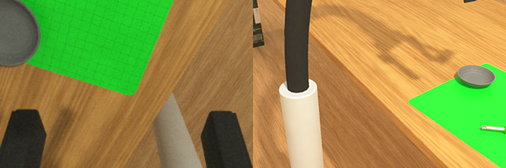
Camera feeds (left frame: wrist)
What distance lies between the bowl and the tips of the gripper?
12.8 inches, roughly.
